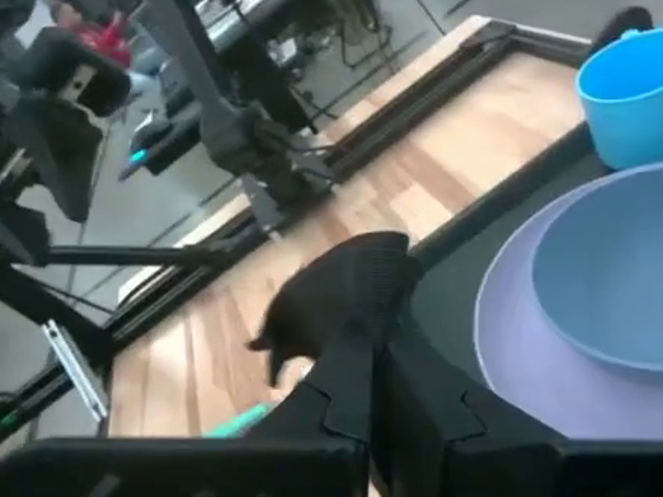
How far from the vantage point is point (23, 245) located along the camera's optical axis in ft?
1.010

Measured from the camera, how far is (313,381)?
2.94 inches

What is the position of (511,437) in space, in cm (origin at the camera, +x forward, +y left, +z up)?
(5.8, -2.1, -2.3)

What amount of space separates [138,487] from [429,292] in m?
0.446

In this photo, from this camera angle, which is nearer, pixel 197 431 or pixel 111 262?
pixel 197 431

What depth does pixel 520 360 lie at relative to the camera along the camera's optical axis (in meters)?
0.358

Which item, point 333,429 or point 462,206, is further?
point 462,206

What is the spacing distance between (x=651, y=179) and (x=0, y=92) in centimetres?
43.7

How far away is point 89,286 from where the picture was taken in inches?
117.76

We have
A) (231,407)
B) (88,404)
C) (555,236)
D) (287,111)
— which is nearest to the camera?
(555,236)

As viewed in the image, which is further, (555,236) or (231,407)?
(231,407)

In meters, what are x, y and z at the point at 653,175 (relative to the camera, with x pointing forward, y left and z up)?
(0.325, -0.212, 0.048)

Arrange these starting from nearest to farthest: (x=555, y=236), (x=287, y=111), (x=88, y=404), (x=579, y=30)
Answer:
1. (x=555, y=236)
2. (x=88, y=404)
3. (x=287, y=111)
4. (x=579, y=30)

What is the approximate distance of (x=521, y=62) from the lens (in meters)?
0.644

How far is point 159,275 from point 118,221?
304.4 cm

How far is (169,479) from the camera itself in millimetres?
35

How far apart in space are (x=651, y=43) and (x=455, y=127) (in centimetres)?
25.1

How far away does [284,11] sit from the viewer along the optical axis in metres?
1.039

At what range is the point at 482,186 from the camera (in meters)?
0.530

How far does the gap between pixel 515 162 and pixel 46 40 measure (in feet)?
1.434

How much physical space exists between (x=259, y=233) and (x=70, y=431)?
368 mm

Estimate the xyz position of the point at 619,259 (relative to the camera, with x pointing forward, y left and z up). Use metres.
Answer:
(0.349, -0.205, -0.008)

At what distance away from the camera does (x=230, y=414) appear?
1.678 ft
